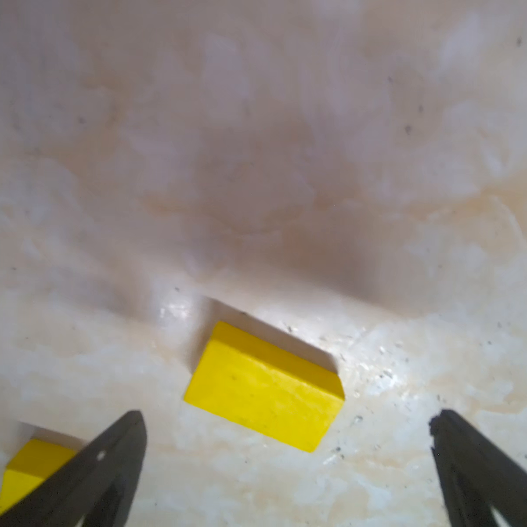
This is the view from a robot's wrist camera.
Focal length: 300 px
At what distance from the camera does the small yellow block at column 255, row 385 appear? 118 mm
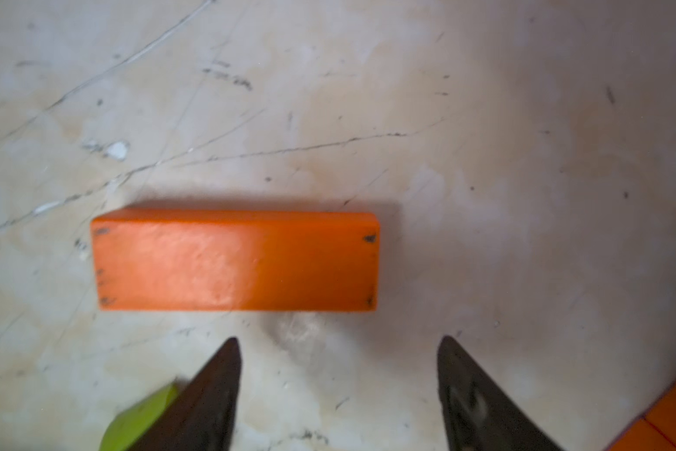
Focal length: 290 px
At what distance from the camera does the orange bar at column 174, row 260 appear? 91 mm
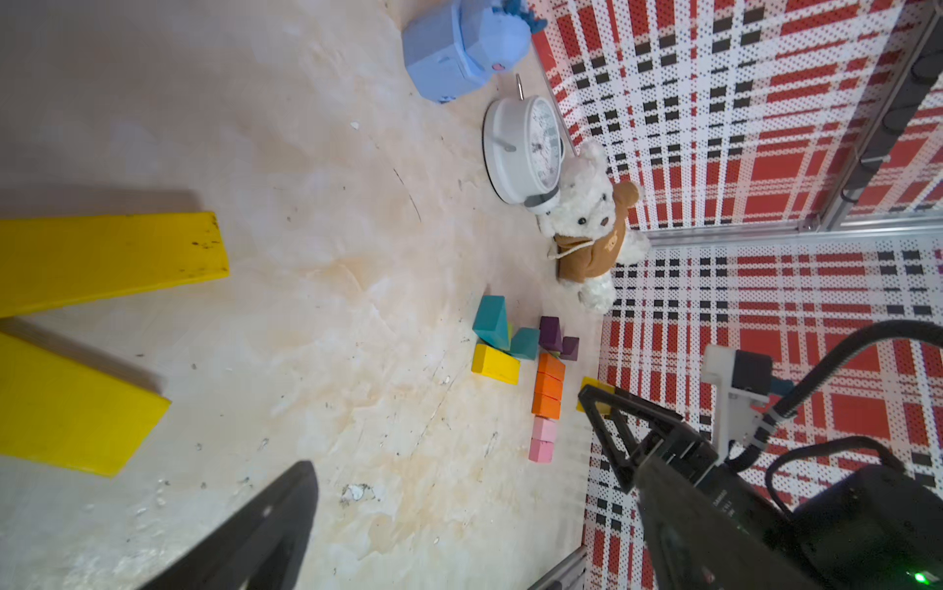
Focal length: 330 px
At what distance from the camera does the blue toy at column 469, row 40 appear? 246 mm
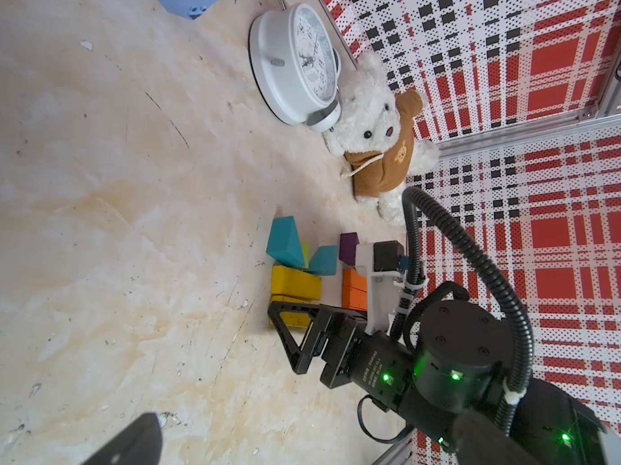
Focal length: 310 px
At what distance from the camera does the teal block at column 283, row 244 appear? 334 mm
